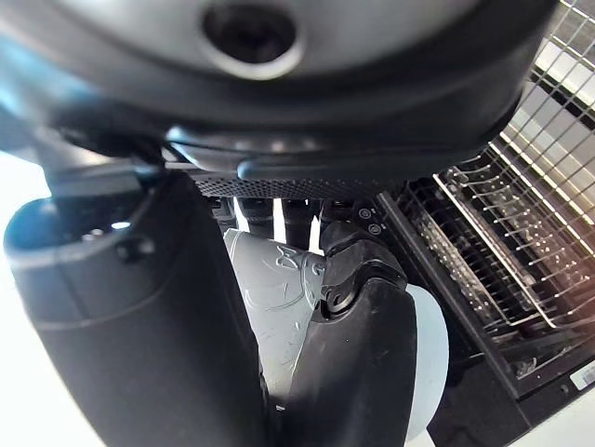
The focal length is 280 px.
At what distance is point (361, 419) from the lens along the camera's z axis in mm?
70

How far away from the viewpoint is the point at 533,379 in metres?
0.256

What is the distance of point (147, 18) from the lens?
0.037 meters

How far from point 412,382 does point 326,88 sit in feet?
0.247

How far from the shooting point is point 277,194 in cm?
8.4

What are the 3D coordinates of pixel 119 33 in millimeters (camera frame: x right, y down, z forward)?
(-24, -27, 38)

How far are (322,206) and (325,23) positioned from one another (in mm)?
90

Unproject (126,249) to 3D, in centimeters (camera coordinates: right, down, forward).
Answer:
(-2.7, 0.2, 4.5)

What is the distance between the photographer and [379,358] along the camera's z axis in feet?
0.242

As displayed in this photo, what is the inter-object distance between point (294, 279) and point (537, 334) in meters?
0.306

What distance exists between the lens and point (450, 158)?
6.2cm

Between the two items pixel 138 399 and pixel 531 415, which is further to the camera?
pixel 531 415

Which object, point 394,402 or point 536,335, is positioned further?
point 536,335

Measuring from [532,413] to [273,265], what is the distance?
286 mm

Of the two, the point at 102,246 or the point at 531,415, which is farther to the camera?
the point at 531,415

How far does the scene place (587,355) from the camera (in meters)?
0.267

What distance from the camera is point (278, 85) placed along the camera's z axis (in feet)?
0.147

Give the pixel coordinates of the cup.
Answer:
(279,293)
